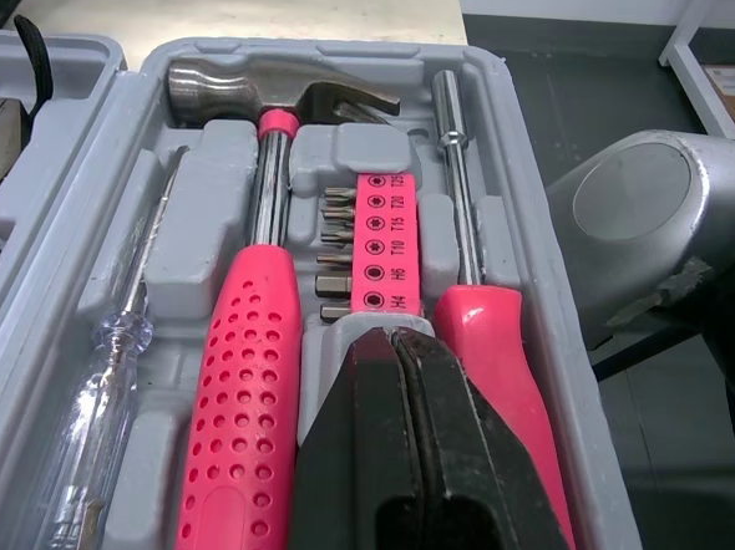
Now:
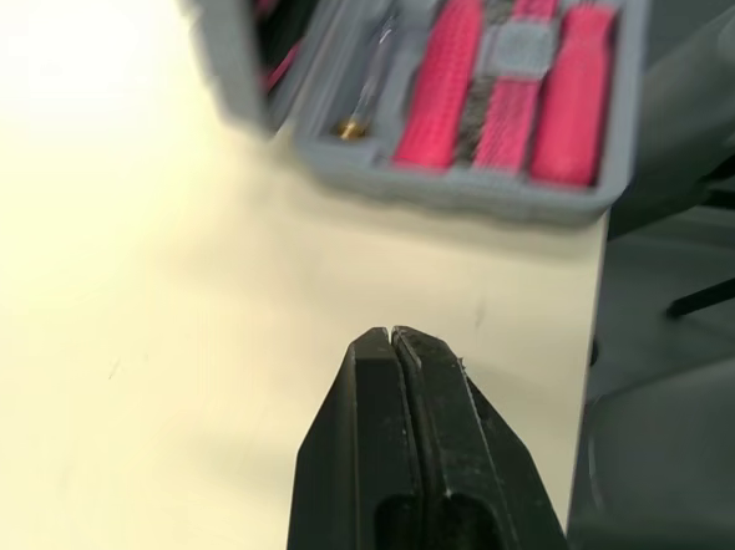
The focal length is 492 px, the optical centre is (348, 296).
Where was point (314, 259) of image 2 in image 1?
out of view
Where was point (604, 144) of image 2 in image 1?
[584, 538]
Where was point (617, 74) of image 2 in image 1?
[555, 355]
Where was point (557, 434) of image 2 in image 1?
out of view
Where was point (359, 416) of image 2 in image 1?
on the gripper
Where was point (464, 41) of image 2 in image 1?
[273, 301]
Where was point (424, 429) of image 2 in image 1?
on the gripper
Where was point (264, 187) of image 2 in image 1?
out of view
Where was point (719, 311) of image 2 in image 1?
hidden
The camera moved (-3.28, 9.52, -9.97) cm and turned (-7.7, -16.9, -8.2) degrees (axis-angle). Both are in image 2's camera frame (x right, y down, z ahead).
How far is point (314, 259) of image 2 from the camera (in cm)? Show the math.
Same point in image 1: out of view, so can't triangulate
Depth ≈ 18.7 cm
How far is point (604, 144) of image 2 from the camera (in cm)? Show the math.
Same point in image 1: (584, 538)
Lens distortion: small
With the camera's turn undone = (584, 538) rotated by (7.7, 16.9, 8.2) degrees = (732, 544)
Parallax in y = 544 - 144 = 400 px
Pixels from centre = 544 - 296 = 248 px
Depth = (focal length × move down - pixels from centre × move ahead) / parallax = (492 × 9.52 - 248 × (-9.97)) / 400 = (4683.84 - (-2472.56)) / 400 = 7156.4 / 400 = 17.9 cm
